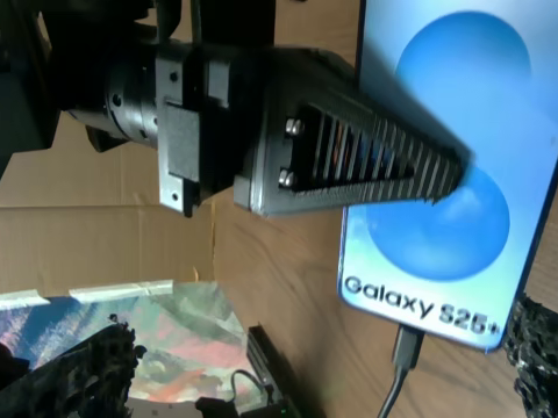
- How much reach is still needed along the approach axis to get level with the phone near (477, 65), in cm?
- 6.1 cm
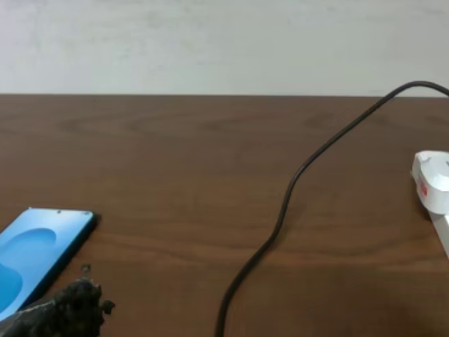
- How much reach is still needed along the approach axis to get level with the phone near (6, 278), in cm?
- 16.1 cm
